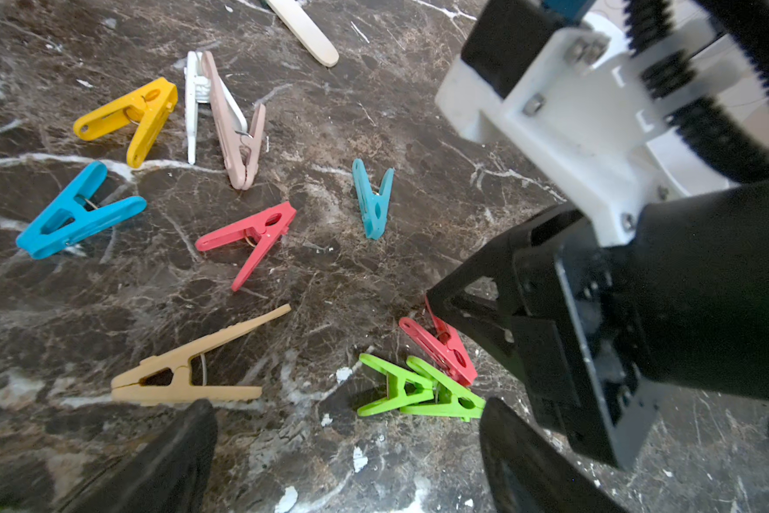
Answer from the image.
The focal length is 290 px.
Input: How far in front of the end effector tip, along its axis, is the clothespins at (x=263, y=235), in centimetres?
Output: 8.6 centimetres
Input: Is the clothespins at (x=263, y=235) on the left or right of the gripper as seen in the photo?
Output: left
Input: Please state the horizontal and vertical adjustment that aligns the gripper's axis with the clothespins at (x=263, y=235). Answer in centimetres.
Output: 4.6 centimetres left and 2.0 centimetres up
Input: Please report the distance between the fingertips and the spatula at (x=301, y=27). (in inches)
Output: 10.8 inches
